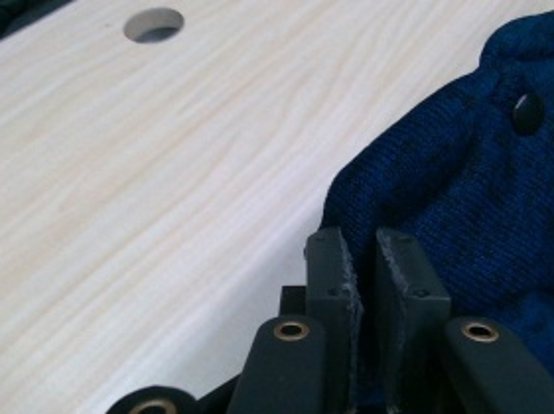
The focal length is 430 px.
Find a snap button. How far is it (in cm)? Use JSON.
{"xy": [529, 111], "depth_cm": 10.8}
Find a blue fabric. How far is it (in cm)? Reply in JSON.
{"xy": [505, 198], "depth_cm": 9.9}
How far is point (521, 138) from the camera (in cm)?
10.7
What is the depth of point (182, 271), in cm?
23.7
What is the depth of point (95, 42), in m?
0.343
